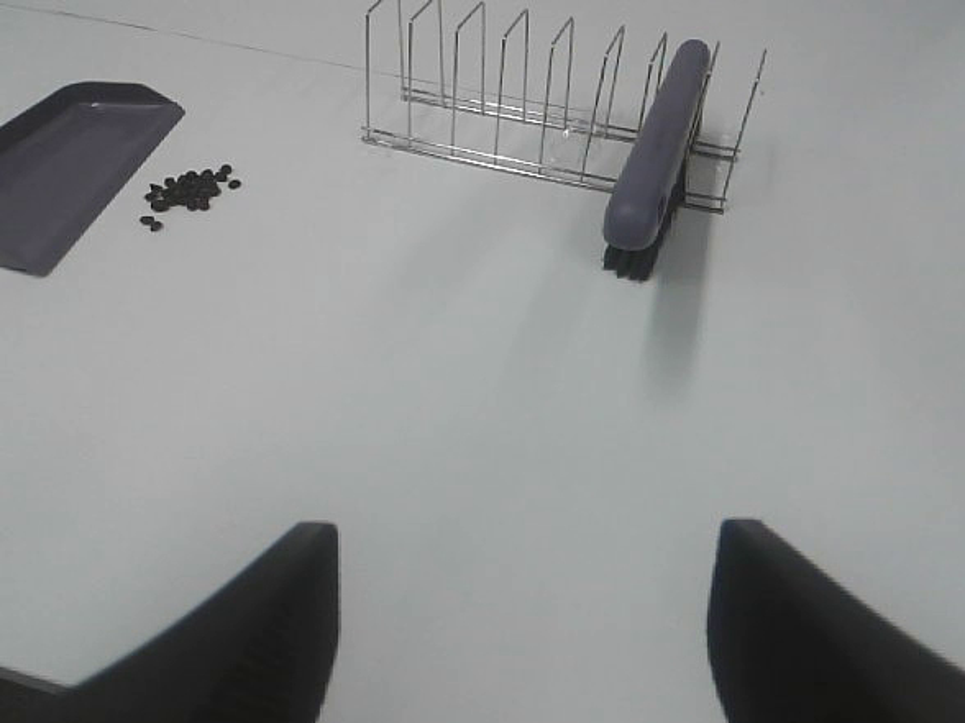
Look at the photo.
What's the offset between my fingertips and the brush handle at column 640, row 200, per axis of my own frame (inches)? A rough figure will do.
Right by 3in, then up by 0in, then forward by 12in
